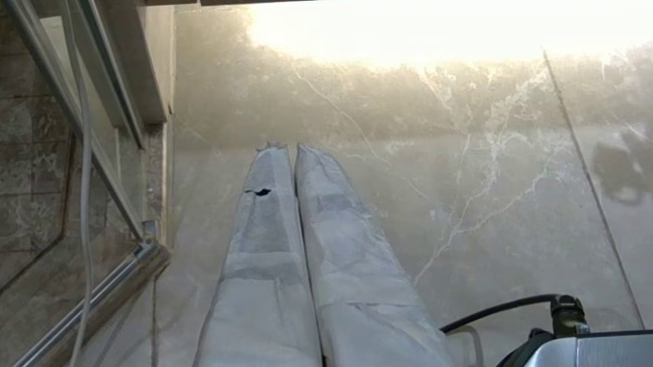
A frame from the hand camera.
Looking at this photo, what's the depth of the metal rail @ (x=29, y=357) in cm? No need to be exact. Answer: 51
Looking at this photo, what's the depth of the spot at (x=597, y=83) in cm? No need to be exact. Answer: 78
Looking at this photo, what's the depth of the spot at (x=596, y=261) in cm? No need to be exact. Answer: 67
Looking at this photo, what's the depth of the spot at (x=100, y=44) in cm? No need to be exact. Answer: 48
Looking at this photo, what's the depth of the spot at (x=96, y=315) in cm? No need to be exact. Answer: 54
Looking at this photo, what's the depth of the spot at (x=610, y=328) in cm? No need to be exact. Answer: 59
